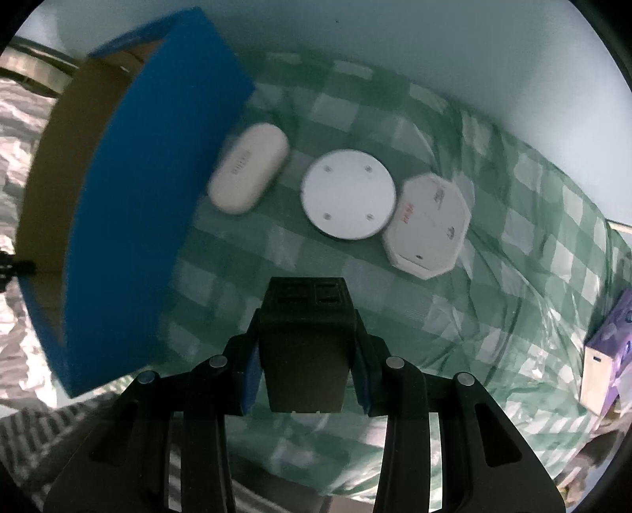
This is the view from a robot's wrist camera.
The estimated depth of the black adapter at 303,343 from the camera is 3.7 inches.
In this image, the depth of the point at 186,132 is roughly 5.7 inches.
Relative to the camera, the point at 299,262 is deeper than the point at 241,399 by 4.4 inches.
Along the camera's viewing axis, the point at 182,312 is 7.7 inches out.
In this photo, of the point at 394,365 and the checked cloth at 494,276, the one closer to the camera is the point at 394,365.
In the real scene, the point at 394,365 and the point at 379,274 are separated by 3.8 inches, point to point.
The point at 375,131 is at a depth of 6.5 inches.
